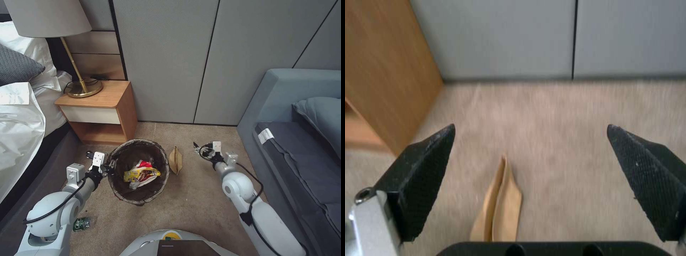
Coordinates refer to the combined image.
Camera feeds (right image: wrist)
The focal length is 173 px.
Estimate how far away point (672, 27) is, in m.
0.438
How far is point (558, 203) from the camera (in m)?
0.392
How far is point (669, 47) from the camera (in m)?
0.466
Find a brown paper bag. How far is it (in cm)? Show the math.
Pixel: (499, 209)
Edge pixels: (485, 197), (521, 203)
Apparent size = sqrt((521 - 485)**2 + (203 - 197)**2) = 36 px
True size ~ 8.8 cm
Depth = focal length * true size / apparent size = 173 * 8.8 / 36 = 42.3 cm
